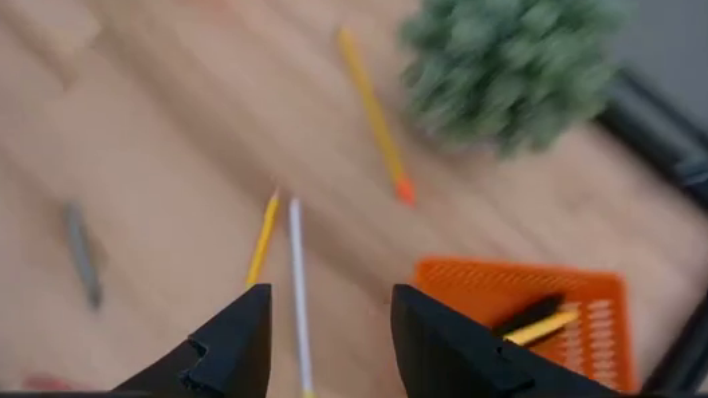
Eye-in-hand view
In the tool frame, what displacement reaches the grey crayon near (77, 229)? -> 18.3 cm to the left, 6.7 cm down and 22.2 cm forward
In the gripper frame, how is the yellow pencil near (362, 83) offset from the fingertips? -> 4.8 cm to the right, 3.8 cm up and 31.2 cm forward
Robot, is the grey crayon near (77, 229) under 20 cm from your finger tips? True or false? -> false
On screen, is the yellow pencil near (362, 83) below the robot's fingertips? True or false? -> false
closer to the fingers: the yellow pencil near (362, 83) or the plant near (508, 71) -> the plant
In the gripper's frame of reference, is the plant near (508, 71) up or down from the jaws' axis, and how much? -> 5.1 cm up
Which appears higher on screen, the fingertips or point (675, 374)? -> the fingertips
